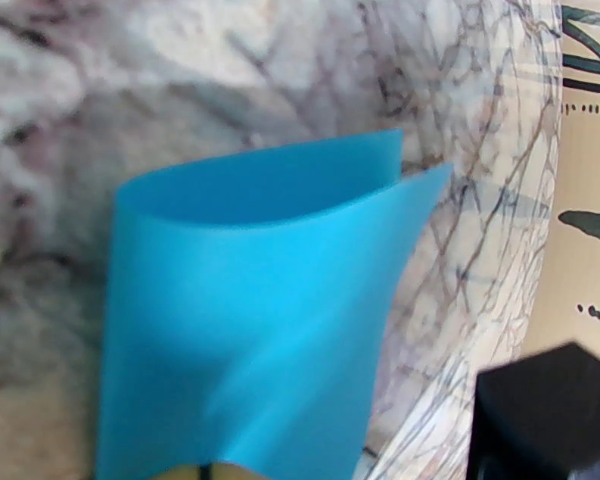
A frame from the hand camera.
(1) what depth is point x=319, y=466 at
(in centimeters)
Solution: 14.1 centimeters
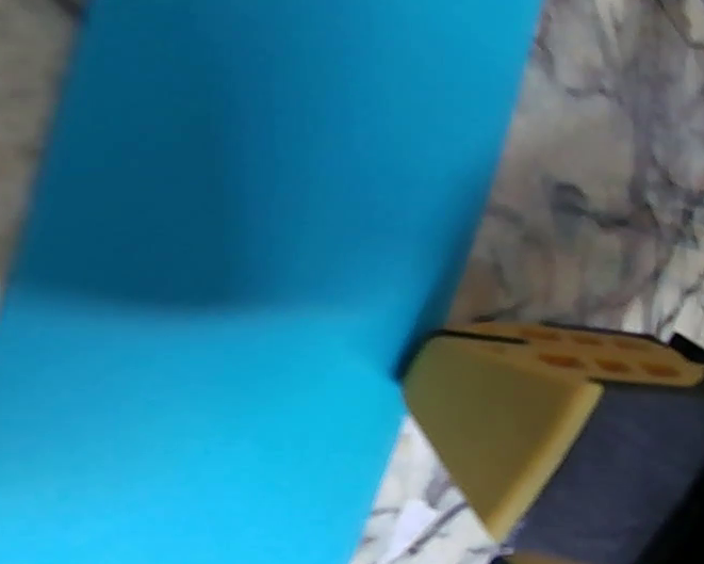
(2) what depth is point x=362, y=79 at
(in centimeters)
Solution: 11.6 centimeters
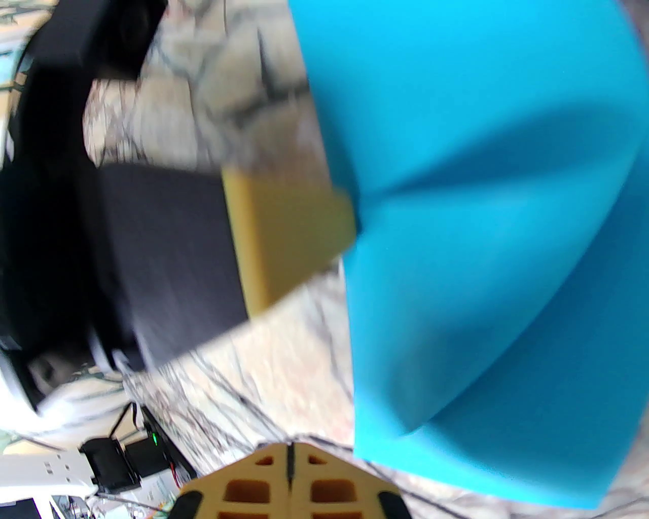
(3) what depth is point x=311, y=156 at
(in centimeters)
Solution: 10.7 centimeters
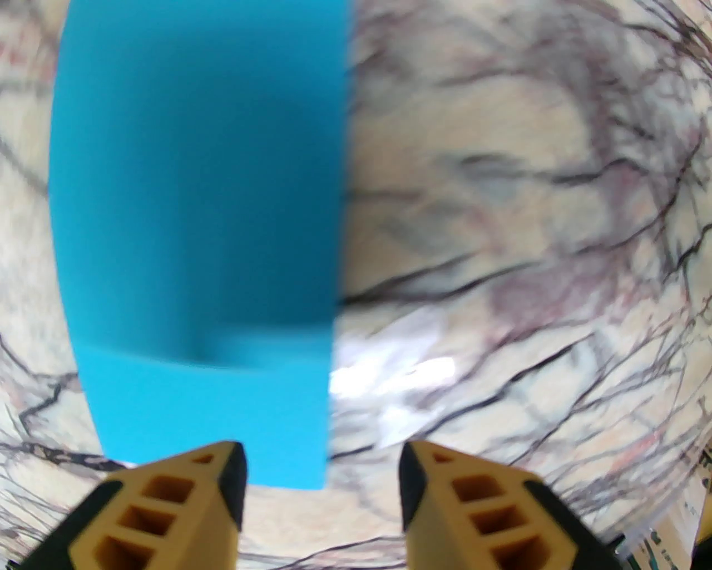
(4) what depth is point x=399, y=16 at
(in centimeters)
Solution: 9.0 centimeters
